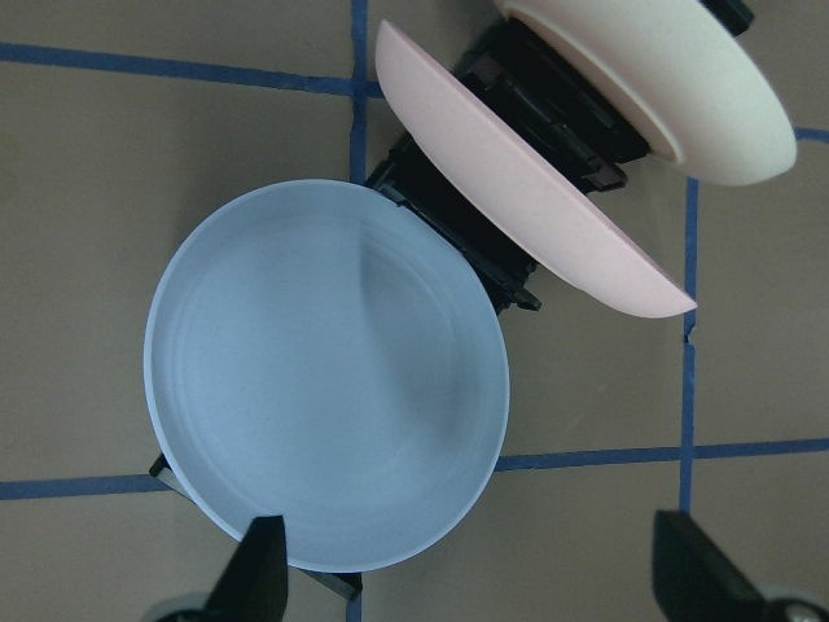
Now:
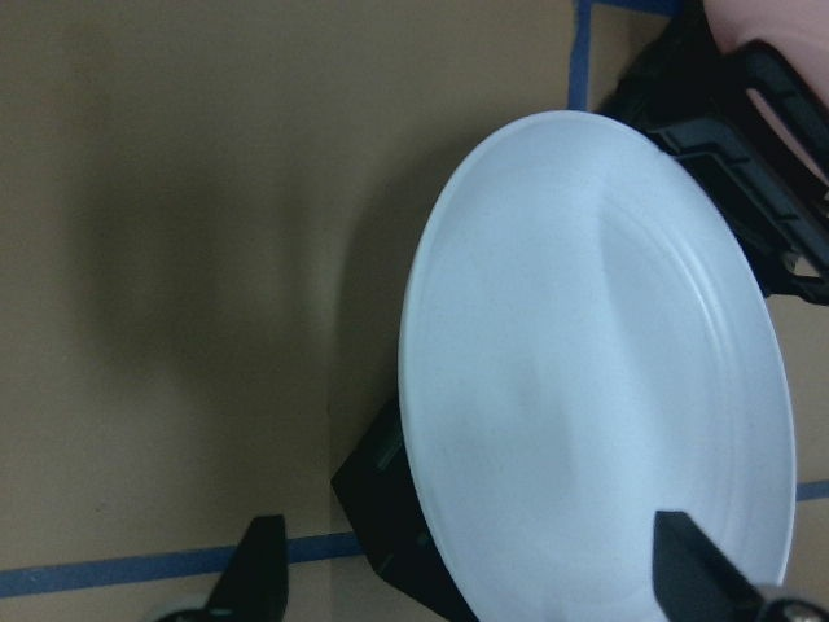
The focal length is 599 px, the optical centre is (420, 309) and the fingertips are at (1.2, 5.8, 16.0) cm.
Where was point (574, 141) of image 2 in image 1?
[320, 197]
